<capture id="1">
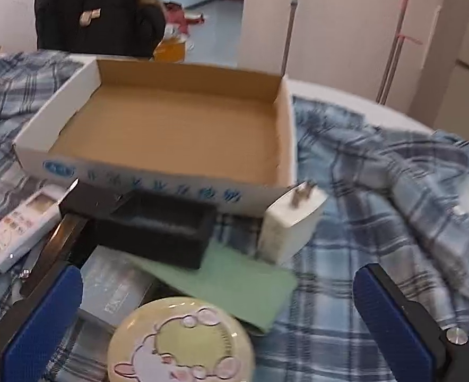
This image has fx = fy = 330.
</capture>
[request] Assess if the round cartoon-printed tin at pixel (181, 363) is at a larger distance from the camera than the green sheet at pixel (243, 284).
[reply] No.
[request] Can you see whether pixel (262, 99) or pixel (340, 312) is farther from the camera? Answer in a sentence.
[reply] Pixel (262, 99) is further.
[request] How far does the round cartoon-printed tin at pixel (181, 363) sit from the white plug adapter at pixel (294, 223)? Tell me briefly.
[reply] Just about 110 mm.
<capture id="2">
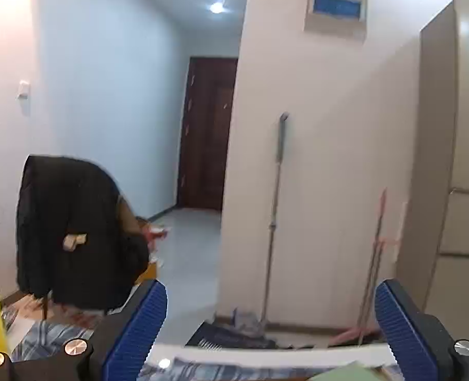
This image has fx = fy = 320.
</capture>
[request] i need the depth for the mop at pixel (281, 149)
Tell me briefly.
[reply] About 1520 mm.
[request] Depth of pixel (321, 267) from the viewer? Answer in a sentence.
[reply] I'd say 1553 mm.
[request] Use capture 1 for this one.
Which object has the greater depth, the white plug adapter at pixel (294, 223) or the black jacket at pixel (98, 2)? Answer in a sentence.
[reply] That's the black jacket.
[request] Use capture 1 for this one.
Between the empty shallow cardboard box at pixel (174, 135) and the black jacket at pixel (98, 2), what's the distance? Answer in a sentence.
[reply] The distance is about 1252 mm.
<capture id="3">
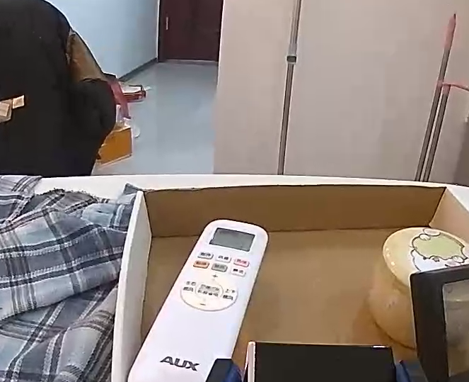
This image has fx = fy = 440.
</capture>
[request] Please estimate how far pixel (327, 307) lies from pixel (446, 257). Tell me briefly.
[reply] Around 80 mm.
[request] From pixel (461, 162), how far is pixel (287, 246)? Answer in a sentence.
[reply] I'd say 1437 mm.
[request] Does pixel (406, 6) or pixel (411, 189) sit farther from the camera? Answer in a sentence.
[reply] Pixel (406, 6) lies farther out.
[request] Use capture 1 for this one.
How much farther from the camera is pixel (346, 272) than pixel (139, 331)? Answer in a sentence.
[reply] That's about 92 mm.
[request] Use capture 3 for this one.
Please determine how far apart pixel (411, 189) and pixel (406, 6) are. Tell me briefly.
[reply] Estimated: 1270 mm.
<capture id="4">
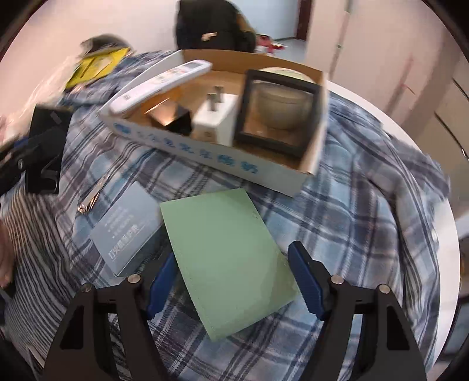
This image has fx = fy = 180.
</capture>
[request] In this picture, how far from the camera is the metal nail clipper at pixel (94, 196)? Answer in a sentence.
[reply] That's 143 mm.
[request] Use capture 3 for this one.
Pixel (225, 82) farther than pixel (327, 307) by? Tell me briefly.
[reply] Around 1317 mm deeper.
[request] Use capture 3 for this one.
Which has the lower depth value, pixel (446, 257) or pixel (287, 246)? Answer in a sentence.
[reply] Pixel (446, 257) is closer.
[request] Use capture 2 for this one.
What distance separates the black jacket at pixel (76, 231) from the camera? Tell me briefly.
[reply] Roughly 1237 mm.
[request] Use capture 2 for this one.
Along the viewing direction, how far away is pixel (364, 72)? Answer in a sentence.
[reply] Pixel (364, 72) sits about 1420 mm away.
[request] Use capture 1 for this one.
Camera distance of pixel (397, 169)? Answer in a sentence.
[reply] I'd say 274 mm.
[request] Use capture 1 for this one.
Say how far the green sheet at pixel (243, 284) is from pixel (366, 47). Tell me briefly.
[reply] About 1492 mm.
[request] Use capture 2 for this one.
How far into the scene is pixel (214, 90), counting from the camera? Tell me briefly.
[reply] Looks like 4179 mm.
